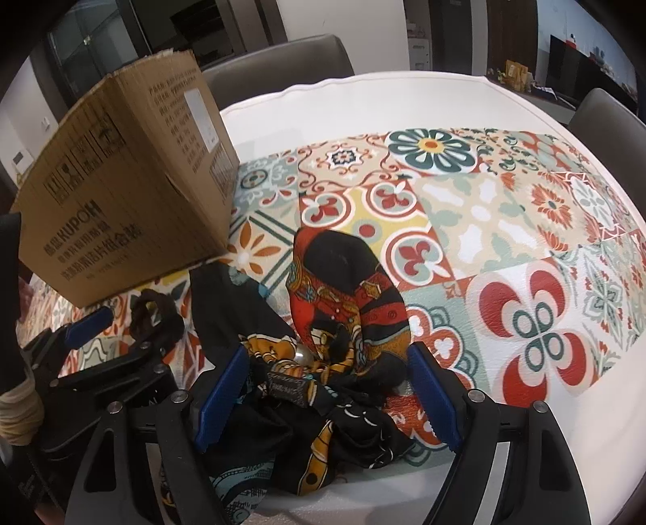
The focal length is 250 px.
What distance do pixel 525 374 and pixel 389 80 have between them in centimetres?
51.2

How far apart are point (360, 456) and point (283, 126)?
360 millimetres

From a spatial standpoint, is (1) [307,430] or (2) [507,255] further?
(2) [507,255]

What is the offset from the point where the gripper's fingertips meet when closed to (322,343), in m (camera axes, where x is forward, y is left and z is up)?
(-0.017, 0.003, 0.006)

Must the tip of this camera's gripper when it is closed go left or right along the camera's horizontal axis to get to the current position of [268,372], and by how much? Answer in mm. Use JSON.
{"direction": "left", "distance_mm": 27}

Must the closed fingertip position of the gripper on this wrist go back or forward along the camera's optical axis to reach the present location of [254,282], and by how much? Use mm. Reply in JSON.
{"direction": "forward", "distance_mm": 22}

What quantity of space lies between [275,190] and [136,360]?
178 millimetres

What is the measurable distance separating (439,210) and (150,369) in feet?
0.672

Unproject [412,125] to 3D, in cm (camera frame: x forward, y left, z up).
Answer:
(24.1, -10.0, 18.0)

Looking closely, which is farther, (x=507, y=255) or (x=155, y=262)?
(x=155, y=262)

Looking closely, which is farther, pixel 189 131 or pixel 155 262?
pixel 155 262

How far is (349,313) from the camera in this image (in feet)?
0.406

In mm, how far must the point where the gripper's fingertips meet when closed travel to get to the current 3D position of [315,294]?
29

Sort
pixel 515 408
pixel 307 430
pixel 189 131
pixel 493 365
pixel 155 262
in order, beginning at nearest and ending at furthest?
pixel 515 408 < pixel 307 430 < pixel 493 365 < pixel 189 131 < pixel 155 262

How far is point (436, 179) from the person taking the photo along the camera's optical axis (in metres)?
0.184

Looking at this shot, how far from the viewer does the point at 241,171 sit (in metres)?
0.245

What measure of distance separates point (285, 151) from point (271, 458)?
27.3cm

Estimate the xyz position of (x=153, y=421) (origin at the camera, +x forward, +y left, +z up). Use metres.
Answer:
(0.059, 0.059, -0.049)

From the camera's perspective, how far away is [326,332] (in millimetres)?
116

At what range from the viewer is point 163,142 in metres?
0.101

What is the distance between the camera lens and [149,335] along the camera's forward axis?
0.382 feet

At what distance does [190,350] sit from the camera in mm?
145

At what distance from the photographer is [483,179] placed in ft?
0.580

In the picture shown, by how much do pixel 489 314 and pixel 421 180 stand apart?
0.122 m

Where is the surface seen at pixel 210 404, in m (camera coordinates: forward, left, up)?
(0.069, 0.039, -0.042)

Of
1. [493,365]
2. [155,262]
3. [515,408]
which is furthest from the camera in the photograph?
[155,262]

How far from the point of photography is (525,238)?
5.52 inches
